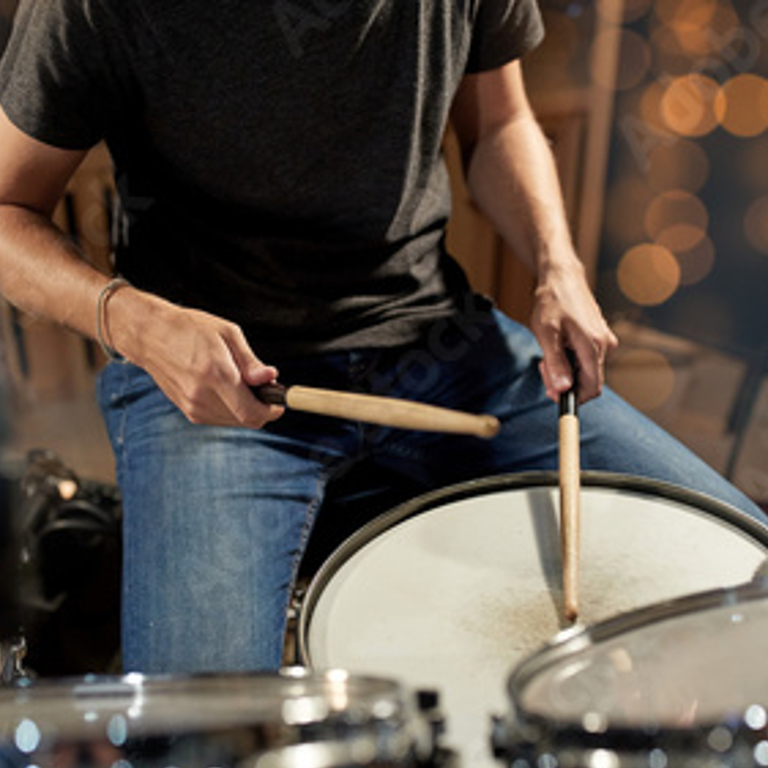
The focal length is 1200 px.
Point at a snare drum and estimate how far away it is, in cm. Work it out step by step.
Position in the image: (506, 583)
Edge pixels: (299, 643), (758, 523)
Apparent span = sqrt((758 - 299)^2 + (643 - 523)^2) = 474 px
True span: about 34.5 cm
Depth = focal length * true span / apparent span = 1200 * 34.5 / 474 = 87.3 cm
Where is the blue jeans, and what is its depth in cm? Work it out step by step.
Position in the image: (296, 463)
Edge pixels: (127, 550), (608, 392)
Apparent span = sqrt((608 - 127)^2 + (550 - 392)^2) = 506 px
True span: about 42.1 cm
Depth = focal length * true span / apparent span = 1200 * 42.1 / 506 = 99.8 cm
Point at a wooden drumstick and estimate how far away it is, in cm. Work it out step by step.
Position in the image: (378, 411)
Edge pixels: (258, 392), (496, 427)
Apparent span = sqrt((496 - 258)^2 + (427 - 392)^2) = 241 px
True span: about 17.9 cm
Depth = focal length * true span / apparent span = 1200 * 17.9 / 241 = 89.1 cm
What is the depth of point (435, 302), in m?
1.129
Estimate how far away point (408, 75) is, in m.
1.053
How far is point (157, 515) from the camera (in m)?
0.969
